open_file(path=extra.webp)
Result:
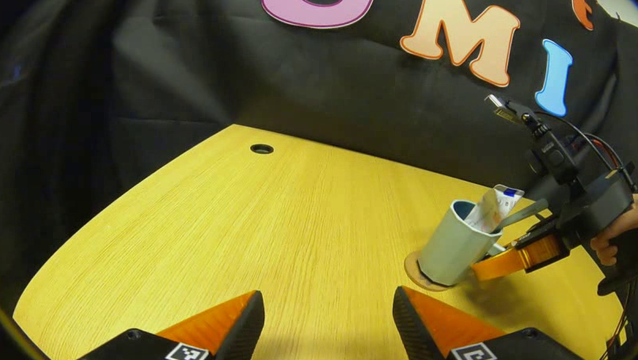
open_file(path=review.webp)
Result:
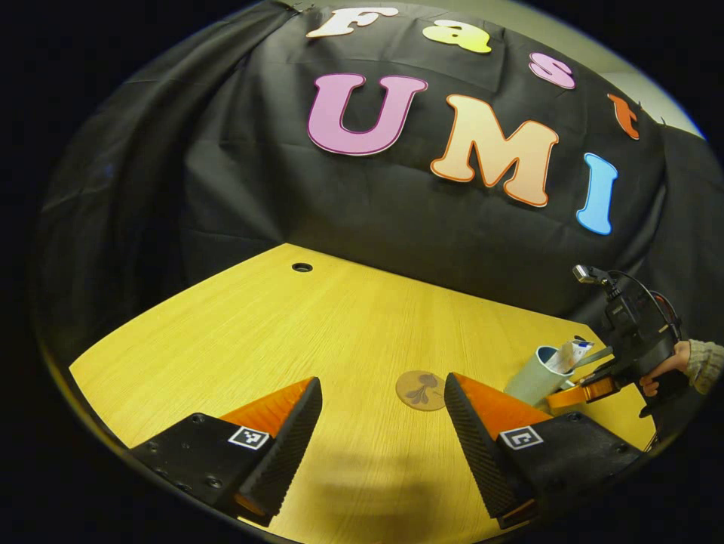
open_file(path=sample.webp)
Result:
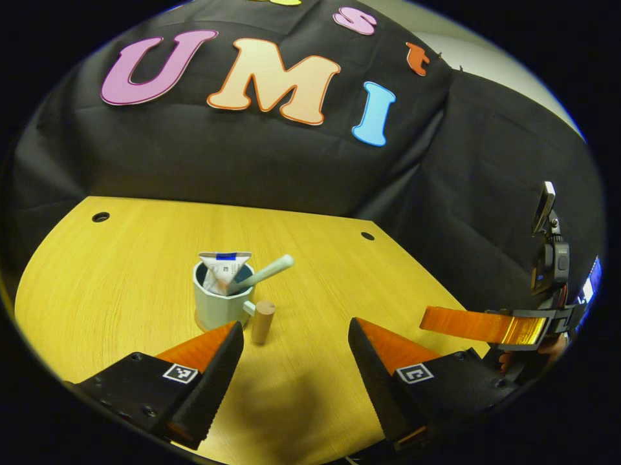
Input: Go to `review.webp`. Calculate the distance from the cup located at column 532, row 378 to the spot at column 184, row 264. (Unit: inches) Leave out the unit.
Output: 42.5
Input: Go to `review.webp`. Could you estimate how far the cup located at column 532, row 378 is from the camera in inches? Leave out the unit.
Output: 9.8
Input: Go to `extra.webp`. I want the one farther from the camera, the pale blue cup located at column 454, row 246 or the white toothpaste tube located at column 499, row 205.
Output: pale blue cup
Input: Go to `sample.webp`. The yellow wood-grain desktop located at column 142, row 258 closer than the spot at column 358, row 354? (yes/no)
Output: no
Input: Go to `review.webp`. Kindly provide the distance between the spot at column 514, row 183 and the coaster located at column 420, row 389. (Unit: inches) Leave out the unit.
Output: 23.0
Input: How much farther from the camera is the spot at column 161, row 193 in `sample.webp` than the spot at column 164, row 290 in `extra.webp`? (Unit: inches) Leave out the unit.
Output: 10.7
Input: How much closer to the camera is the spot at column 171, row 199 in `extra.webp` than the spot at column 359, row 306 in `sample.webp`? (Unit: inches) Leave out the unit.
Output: 2.5
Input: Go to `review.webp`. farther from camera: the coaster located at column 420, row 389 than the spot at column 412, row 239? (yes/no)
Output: no
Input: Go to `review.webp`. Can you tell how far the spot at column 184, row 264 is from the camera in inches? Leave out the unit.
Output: 29.8
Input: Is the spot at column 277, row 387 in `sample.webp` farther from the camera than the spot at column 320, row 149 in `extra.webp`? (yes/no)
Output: no
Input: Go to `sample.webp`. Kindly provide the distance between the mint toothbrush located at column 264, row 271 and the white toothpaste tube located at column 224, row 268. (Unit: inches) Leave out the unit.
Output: 1.9
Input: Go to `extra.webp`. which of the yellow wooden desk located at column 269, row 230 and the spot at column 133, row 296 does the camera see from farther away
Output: yellow wooden desk located at column 269, row 230
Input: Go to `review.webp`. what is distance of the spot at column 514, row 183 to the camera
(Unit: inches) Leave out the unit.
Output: 19.6
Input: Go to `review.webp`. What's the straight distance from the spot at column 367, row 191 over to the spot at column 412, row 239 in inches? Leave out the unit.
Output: 7.3
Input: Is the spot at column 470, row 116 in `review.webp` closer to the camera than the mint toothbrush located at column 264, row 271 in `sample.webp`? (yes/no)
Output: no
